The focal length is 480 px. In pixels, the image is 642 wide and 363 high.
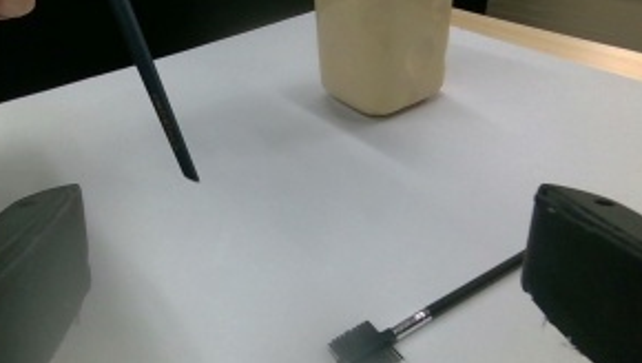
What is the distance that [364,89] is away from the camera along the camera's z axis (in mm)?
372

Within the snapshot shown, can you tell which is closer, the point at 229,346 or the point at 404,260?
the point at 229,346

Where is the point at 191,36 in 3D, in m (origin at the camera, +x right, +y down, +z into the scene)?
(-0.248, -0.278, 0.891)

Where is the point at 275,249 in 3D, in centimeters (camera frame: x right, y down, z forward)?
(-2.7, 3.9, 27.6)

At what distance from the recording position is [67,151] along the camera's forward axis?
0.38 meters

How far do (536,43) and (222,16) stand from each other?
0.59 meters

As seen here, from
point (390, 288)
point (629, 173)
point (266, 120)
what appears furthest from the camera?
point (266, 120)

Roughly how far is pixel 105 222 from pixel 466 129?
26.3 cm

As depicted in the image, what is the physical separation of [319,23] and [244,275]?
21.7 cm

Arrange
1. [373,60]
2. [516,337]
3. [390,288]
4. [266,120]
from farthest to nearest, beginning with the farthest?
[266,120], [373,60], [390,288], [516,337]

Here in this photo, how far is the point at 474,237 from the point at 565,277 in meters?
0.19

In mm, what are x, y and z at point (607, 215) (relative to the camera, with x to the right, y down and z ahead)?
(45, 5, 81)

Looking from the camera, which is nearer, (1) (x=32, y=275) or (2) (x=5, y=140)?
(1) (x=32, y=275)

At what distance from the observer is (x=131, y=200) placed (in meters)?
0.32

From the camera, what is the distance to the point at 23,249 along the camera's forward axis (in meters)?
0.06

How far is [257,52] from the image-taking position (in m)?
0.53

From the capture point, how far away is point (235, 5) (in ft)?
3.02

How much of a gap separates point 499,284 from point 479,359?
0.05m

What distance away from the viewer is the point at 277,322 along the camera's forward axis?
23.4 centimetres

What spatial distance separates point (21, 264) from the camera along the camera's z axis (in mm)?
61

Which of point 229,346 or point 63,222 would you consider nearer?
point 63,222

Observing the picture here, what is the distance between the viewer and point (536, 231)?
9.2cm

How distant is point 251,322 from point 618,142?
26.6cm
